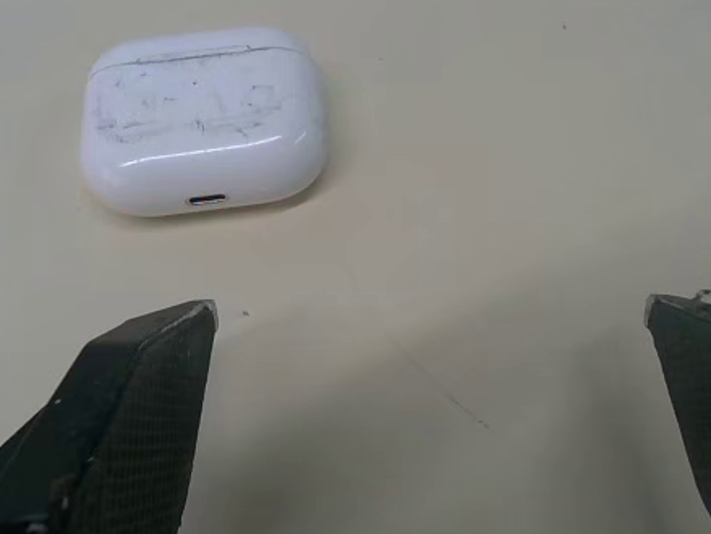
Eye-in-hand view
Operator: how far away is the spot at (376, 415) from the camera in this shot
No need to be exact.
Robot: 12 centimetres.
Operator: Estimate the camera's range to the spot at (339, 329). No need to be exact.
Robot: 12 centimetres.
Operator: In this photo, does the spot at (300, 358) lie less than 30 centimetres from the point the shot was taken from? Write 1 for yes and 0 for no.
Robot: 1
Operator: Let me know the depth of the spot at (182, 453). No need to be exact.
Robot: 8 centimetres.
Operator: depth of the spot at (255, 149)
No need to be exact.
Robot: 12 centimetres.
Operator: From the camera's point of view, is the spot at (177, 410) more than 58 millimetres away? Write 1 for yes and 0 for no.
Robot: 1
